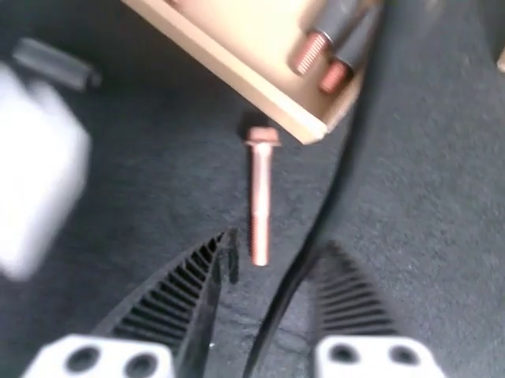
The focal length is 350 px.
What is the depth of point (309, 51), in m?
0.185
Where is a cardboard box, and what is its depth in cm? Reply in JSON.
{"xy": [252, 75], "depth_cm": 17.2}
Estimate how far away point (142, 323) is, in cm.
8.6
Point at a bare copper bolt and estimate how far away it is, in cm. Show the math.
Pixel: (259, 197)
Edges: (263, 126), (263, 265)
Size in pixels = 265 − 126 = 139 px
Actual size ≈ 7.7 cm
Depth = focal length × actual size / size in pixels = 350 × 7.7 / 139 = 19.4 cm
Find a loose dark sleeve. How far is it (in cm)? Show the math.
Pixel: (56, 64)
Edges: (16, 47), (99, 85)
Size in pixels = √((99 − 16)² + (85 − 47)²) = 91 px
Actual size ≈ 4.9 cm
Depth = focal length × actual size / size in pixels = 350 × 4.9 / 91 = 18.8 cm
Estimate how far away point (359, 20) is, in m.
0.190
